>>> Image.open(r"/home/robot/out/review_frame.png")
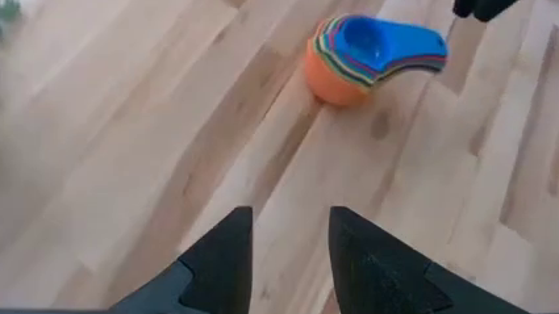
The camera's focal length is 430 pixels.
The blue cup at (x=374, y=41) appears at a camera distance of 41.0 centimetres.
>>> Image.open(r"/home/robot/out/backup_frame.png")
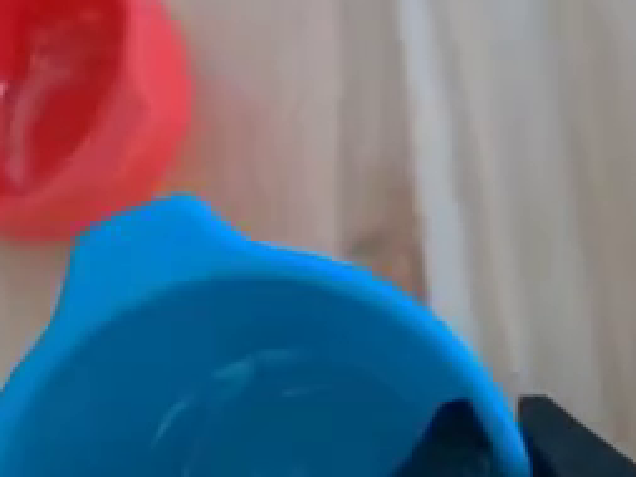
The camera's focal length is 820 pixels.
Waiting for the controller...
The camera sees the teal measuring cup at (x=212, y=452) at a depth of 12.2 centimetres.
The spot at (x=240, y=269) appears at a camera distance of 10.2 centimetres.
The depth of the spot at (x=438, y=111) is 15.8 centimetres.
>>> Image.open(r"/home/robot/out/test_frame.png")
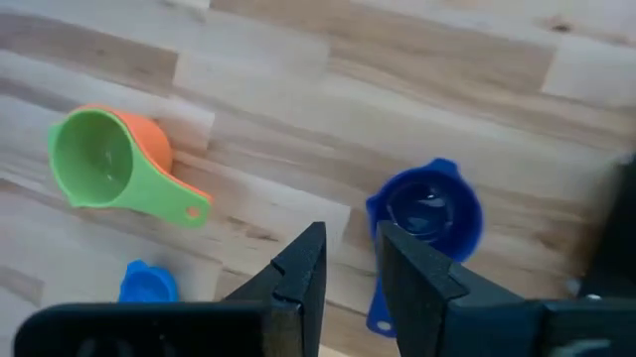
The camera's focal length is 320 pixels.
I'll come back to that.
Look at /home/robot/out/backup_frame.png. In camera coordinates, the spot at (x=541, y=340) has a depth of 14.2 centimetres.
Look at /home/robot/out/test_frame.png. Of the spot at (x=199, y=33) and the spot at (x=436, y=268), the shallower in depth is the spot at (x=436, y=268).
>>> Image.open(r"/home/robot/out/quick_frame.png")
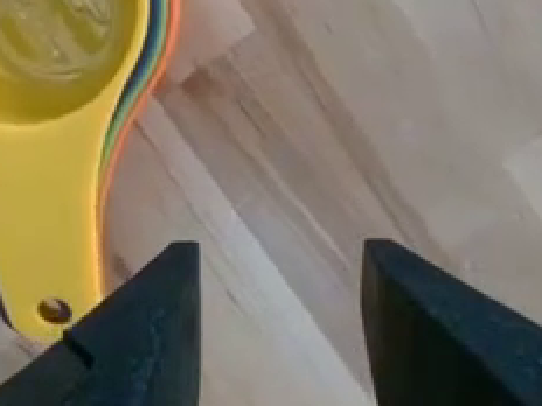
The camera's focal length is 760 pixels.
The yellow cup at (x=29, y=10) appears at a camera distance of 23.6 centimetres.
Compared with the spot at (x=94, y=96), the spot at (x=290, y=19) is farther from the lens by 5.8 centimetres.
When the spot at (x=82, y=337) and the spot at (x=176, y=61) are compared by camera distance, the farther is the spot at (x=176, y=61).
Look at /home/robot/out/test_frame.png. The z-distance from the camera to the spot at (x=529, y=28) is 24.6 centimetres.
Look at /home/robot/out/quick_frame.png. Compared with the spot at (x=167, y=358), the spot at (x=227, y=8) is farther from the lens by 19.0 centimetres.
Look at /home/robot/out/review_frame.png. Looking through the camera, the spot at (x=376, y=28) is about 41.0 centimetres away.
